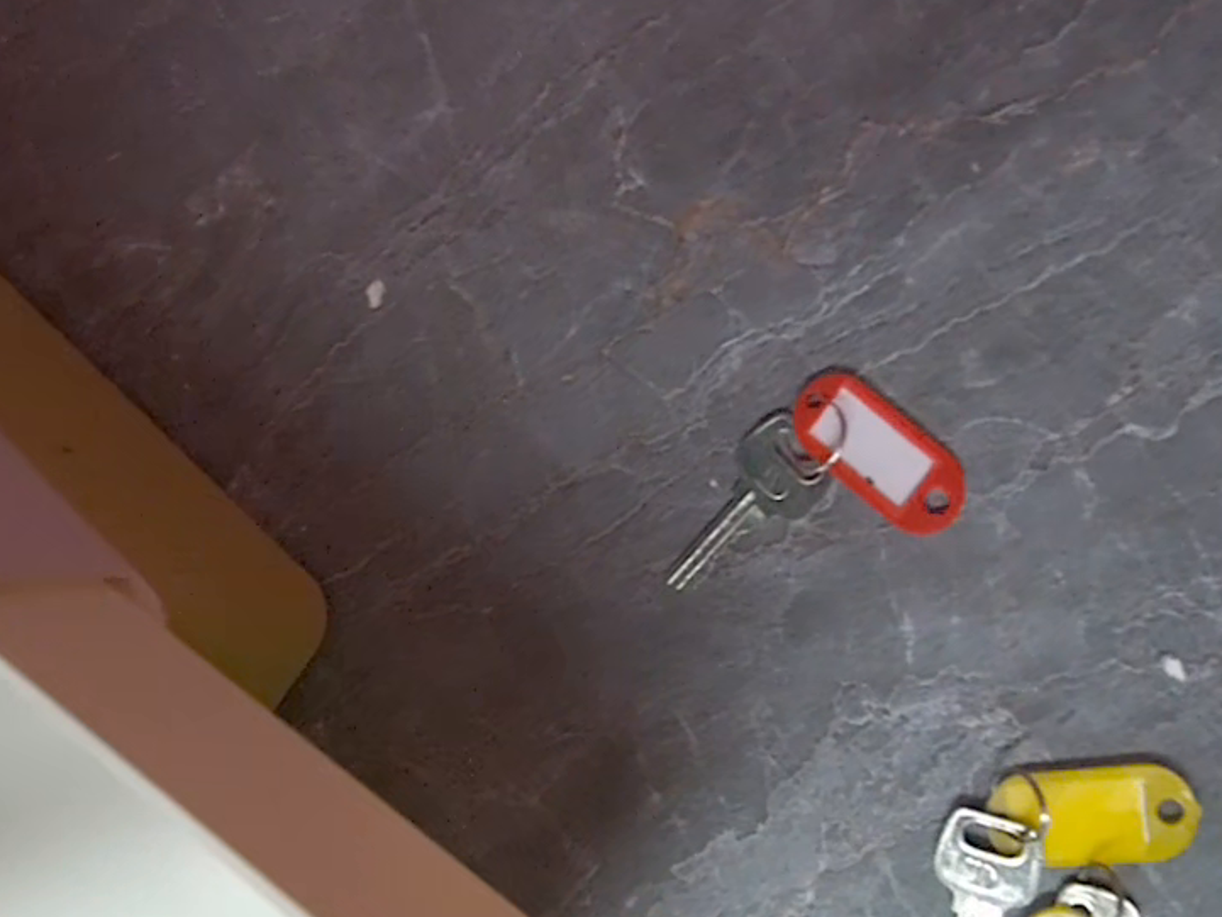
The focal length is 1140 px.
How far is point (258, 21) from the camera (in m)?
0.34
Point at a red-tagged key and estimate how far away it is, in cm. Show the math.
Pixel: (890, 461)
Edges: (801, 390), (957, 516)
Apparent size = sqrt((957 - 801)**2 + (516 - 390)**2) = 201 px
Physical size ~ 5.0 cm
Distance from the camera = focal length * physical size / apparent size = 1140 * 5.0 / 201 = 28.4 cm
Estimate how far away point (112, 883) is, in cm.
25.8
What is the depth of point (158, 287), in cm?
34.7
